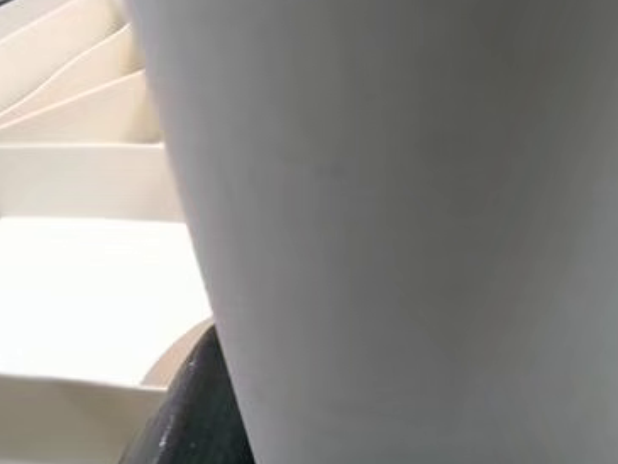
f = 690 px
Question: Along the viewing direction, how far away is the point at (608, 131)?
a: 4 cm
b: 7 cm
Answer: a

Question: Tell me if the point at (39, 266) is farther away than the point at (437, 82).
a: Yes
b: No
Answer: a

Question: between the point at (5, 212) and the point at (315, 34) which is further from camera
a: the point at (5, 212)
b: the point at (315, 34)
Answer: a

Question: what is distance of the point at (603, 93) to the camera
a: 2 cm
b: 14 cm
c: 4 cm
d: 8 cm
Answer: c

